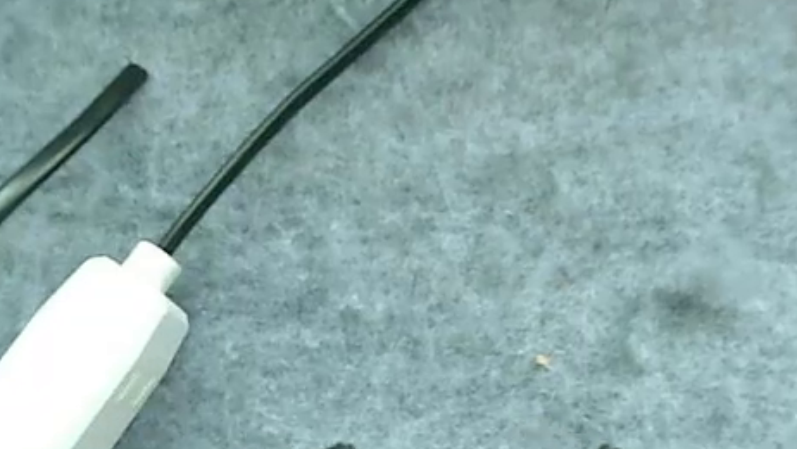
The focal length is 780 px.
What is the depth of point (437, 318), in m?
0.177
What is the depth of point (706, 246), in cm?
18.2
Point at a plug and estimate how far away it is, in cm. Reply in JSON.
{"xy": [33, 434], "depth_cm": 14.4}
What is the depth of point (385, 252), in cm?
17.8
